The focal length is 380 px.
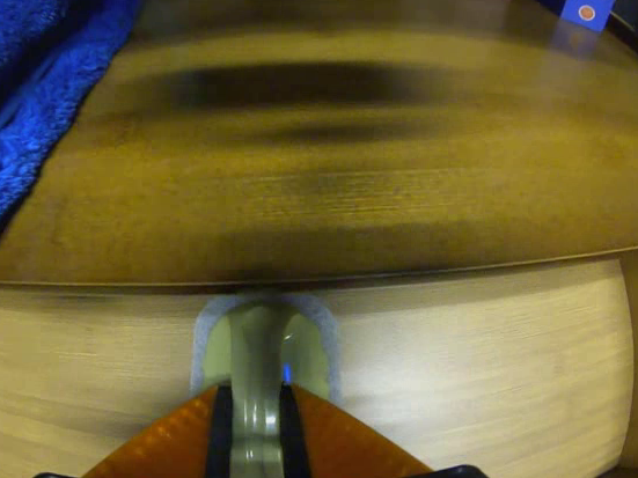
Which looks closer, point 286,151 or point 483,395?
point 286,151

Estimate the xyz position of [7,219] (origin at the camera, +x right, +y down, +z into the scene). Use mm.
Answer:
(-95, -7, 88)

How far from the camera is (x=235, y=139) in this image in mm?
104

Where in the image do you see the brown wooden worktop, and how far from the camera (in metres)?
[372,177], 0.099 metres

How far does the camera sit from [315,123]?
107mm

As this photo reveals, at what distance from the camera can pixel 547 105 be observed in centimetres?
11.8

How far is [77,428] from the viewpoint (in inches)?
6.57

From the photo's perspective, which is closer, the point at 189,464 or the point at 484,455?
the point at 189,464

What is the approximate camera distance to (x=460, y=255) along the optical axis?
0.089 meters

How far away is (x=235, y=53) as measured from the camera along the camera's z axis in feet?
0.406

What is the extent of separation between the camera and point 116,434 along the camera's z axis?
16.9 cm

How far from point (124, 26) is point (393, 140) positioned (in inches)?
5.26

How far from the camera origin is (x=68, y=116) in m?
0.105

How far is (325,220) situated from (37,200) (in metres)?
0.087

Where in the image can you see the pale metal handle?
(259,363)

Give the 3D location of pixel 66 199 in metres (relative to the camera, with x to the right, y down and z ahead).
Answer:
(-0.073, -0.014, 0.093)

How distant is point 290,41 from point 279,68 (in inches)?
0.86

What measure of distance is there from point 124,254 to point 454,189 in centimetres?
8.9

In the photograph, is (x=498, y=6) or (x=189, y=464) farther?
(x=498, y=6)
